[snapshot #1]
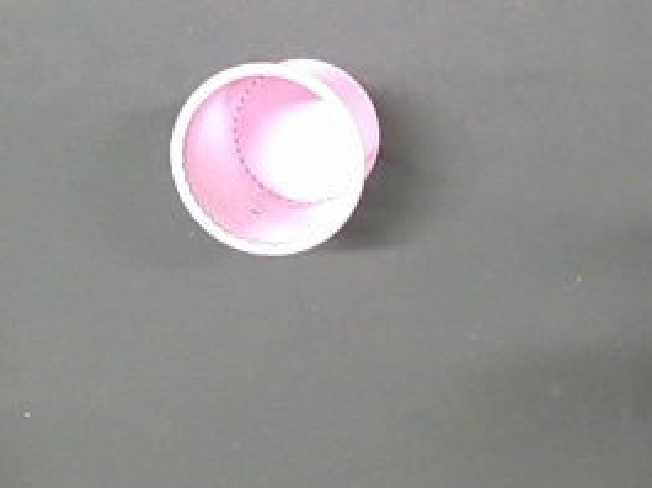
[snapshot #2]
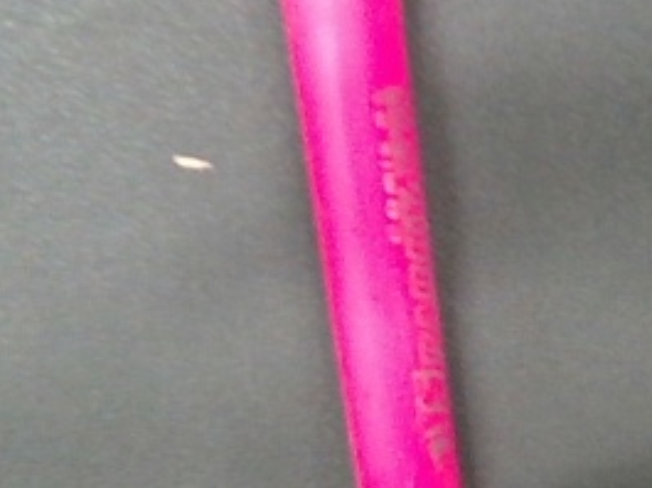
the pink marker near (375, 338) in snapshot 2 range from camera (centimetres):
13.9
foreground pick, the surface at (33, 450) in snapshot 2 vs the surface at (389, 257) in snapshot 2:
surface at (389, 257) in snapshot 2
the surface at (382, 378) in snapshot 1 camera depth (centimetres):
57.6
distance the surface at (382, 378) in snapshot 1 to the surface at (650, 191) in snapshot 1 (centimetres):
19.4
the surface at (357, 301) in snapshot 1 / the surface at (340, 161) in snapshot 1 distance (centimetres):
8.4
